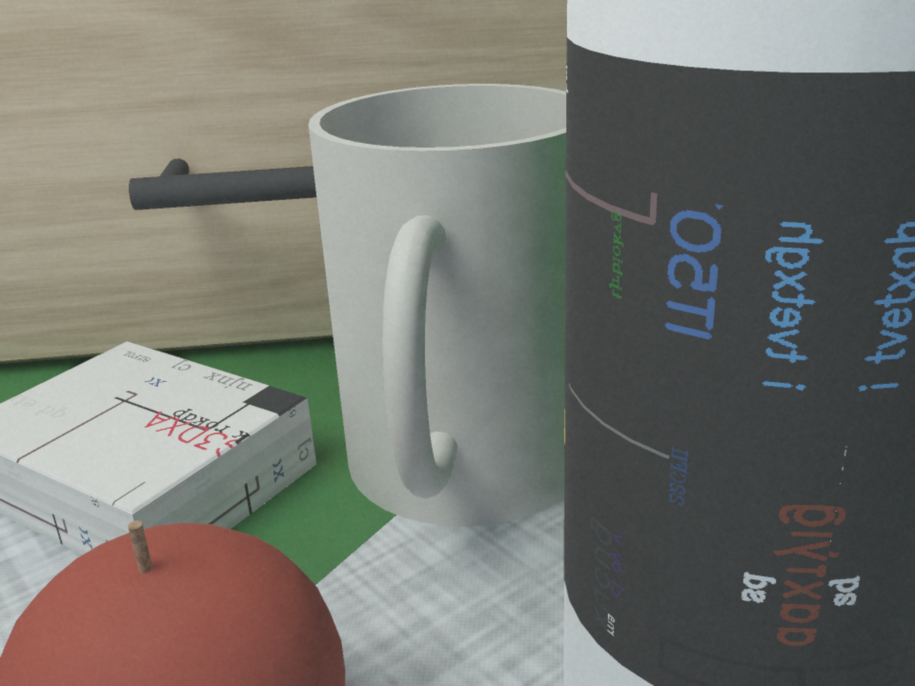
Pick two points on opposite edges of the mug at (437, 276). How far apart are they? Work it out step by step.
Physical size ≈ 13.8 cm
Opposite edges: (437, 86), (437, 524)
Size in pixels = 524 − 86 = 438 px
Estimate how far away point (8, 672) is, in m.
0.166
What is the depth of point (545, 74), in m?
0.347
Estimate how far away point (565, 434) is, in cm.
18.0
